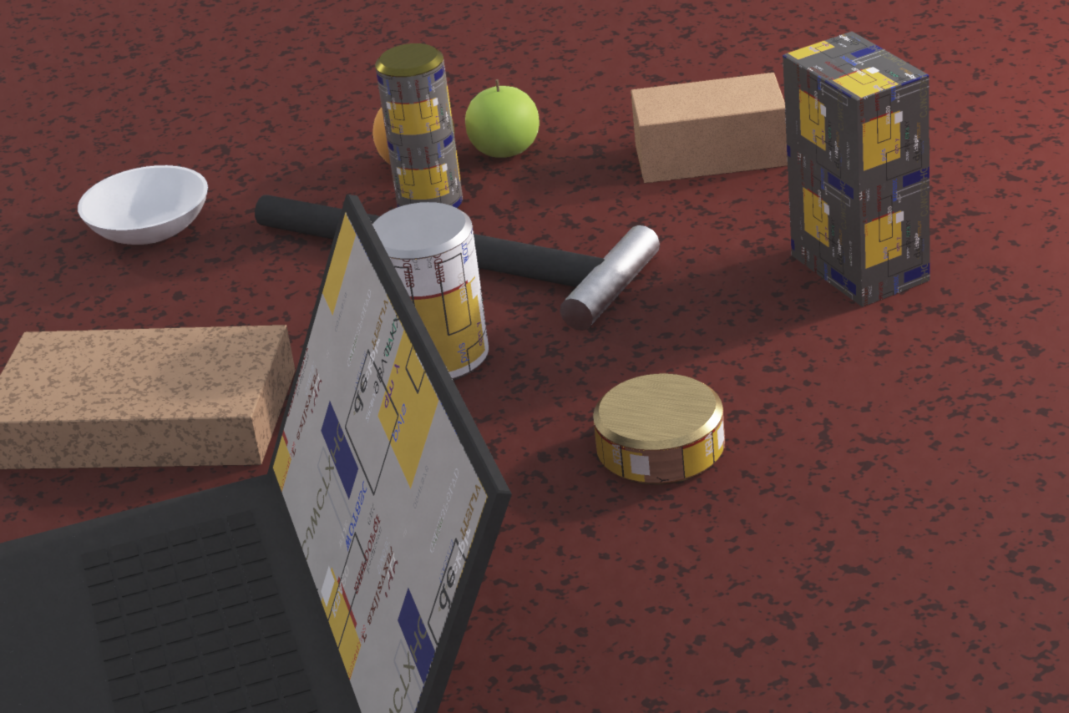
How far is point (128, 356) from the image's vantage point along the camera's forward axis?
5.056 ft

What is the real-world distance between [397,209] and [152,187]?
35.0cm

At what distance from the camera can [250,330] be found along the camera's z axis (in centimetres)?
155.4

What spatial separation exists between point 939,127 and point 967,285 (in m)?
0.245

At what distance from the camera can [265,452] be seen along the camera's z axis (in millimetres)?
1496

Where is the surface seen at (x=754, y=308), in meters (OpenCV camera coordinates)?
(0.159, -0.035, 1.585)

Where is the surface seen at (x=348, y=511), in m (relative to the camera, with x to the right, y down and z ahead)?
(-0.110, 0.092, 1.294)

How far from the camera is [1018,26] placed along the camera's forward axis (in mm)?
1927

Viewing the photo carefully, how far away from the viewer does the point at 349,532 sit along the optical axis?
1288 millimetres

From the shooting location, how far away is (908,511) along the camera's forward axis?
1.370 meters

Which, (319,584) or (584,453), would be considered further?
(584,453)

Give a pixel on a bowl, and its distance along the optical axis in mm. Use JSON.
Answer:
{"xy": [144, 204], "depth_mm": 1802}

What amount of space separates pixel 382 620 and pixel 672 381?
32.2 centimetres

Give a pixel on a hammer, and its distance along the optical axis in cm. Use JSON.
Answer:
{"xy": [507, 256], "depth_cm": 164.3}

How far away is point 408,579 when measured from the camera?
1.189 m

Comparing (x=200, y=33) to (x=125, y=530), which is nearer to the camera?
(x=125, y=530)

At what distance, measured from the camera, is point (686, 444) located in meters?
1.401

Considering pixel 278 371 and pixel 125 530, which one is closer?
pixel 125 530

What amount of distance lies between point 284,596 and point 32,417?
0.260m
